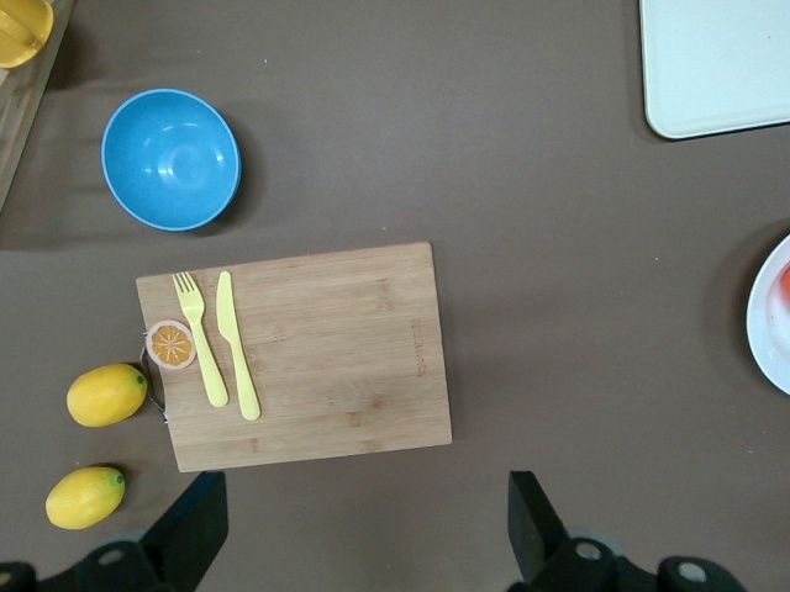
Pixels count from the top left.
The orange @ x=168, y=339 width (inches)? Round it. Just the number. 2
